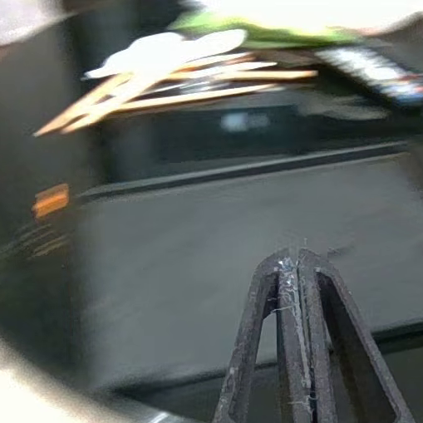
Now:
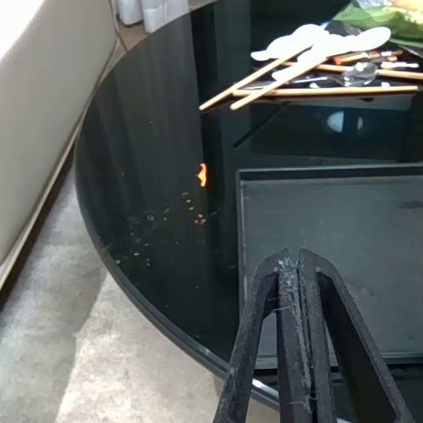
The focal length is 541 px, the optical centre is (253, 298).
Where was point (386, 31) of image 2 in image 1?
[239, 33]
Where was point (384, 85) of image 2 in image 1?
[240, 86]
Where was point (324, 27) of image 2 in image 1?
[175, 35]
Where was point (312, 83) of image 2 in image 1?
[166, 92]
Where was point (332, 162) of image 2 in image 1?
[189, 169]
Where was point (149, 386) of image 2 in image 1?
[49, 420]
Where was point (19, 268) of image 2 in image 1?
out of view
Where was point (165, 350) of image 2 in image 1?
hidden
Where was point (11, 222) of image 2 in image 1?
out of view
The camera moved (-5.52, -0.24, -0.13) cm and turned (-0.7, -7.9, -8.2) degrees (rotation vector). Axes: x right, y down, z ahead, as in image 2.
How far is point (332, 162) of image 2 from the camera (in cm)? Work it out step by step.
Same point in image 1: (189, 169)
Lens distortion: small
Without the rotation = (189, 169) rotated by (0.7, 7.9, 8.2) degrees = (283, 160)
Shift in x = 283 - 332 = -49 px
Pixels from centre = 283 - 253 = 30 px
Depth = (focal length · move right - pixels from centre · move ahead) / shift = (541 · (-5.52) - 30 · (-0.13)) / (-49) = (-2986.32 - (-3.9)) / (-49) = -2982.42 / (-49) = 60.9 cm
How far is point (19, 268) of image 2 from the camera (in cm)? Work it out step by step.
Same point in image 1: out of view, so can't triangulate
Depth by eye ≈ 108.8 cm
